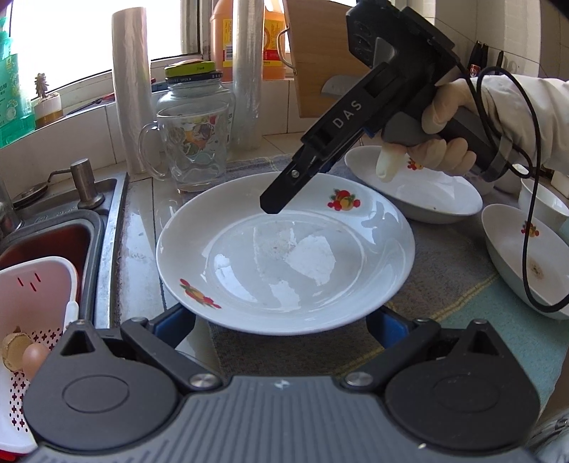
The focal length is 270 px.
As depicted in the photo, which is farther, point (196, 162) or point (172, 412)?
point (196, 162)

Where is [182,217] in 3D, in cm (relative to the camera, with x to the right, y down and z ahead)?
(-7.1, -1.6, 17.7)

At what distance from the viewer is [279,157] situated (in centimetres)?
36.5

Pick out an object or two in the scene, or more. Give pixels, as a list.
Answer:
- sink [53,235]
- glass jar [199,93]
- white bowl [544,203]
- pink-and-white strainer basket [32,306]
- glass mug [189,150]

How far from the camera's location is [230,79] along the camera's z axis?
0.373 meters

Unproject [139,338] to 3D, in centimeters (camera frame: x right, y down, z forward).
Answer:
(-4.8, 3.3, 7.5)

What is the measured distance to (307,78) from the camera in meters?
0.367

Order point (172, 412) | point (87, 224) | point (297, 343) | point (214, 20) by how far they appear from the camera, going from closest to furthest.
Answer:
point (172, 412)
point (297, 343)
point (87, 224)
point (214, 20)

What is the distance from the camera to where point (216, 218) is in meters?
0.197

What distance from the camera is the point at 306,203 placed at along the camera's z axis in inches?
8.64

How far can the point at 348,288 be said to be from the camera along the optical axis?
0.511 feet

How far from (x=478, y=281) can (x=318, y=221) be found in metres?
0.155

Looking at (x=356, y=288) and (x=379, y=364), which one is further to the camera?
(x=356, y=288)

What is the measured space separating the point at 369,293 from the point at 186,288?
0.097 metres

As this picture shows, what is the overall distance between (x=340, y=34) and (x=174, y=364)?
521 millimetres

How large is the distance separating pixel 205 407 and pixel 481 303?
0.702ft

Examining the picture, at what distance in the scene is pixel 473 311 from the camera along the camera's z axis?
0.527ft

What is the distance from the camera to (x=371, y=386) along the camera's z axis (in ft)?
0.187
